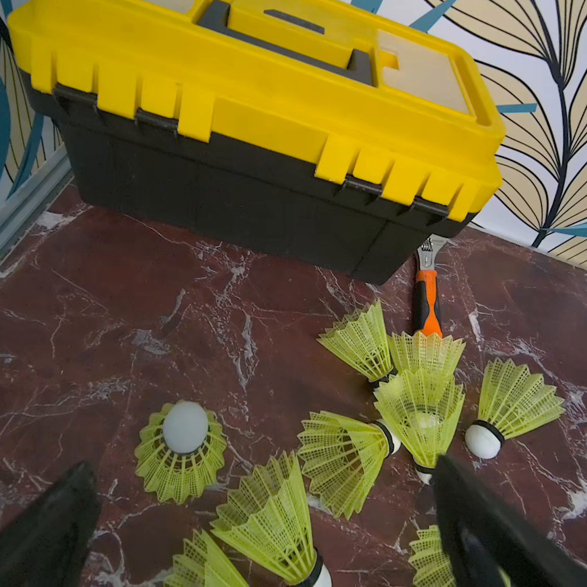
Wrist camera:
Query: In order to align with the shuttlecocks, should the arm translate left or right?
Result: Left
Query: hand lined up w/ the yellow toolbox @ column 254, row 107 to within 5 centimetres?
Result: Nope
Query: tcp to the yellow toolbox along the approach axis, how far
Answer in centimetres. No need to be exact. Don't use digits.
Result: Nineteen centimetres
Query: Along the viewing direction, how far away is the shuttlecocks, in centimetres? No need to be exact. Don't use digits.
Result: Nineteen centimetres
